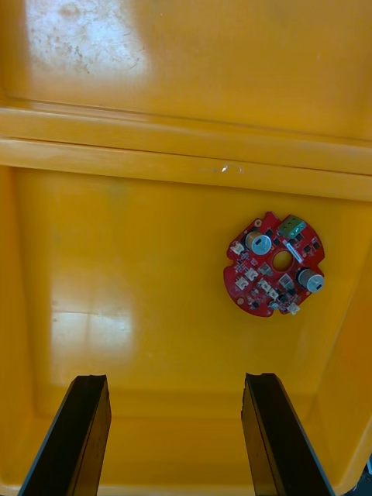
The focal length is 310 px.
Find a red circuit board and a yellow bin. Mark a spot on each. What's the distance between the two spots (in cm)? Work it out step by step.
Red circuit board: pixel (242, 281), depth ≈ 25.5 cm
Yellow bin: pixel (125, 169), depth ≈ 16.9 cm
Offset across the image ≈ 11.1 cm
Depth offset = 25.5 - 16.9 = 8.6 cm
Straight-line distance = √(offset across the image² + depth offset²) = √(11.1² + 8.6²) = 14.0 cm
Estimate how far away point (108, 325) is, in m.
0.282
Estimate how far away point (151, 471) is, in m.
0.282
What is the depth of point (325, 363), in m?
0.314
